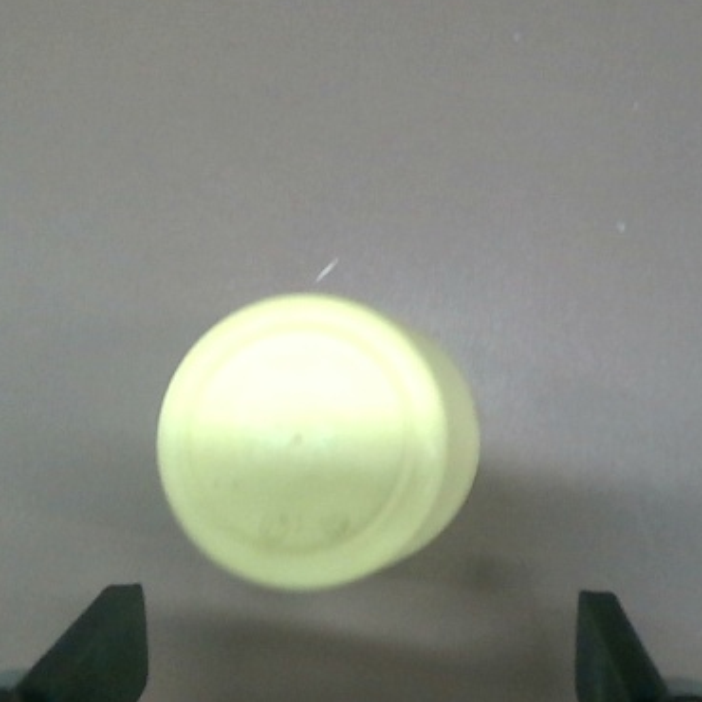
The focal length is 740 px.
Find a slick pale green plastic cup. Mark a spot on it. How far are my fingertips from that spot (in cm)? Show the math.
Where the fingertips would meet: pixel (368, 609), depth ≈ 16.4 cm
Slick pale green plastic cup: pixel (321, 425), depth ≈ 13.3 cm
Ahead = object depth − fingertip depth = 13.3 − 16.4 = -3.1 cm
Right of the fingertips ≈ -0.6 cm
Down from the fingertips ≈ -4.5 cm
Straight-line distance = √(ahead² + right² + down²) = √((-3.1)² + (-0.6)² + (-4.5)²) = 5.5 cm
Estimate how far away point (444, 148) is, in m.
0.23
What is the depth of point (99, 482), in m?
0.22
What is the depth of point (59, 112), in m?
0.24
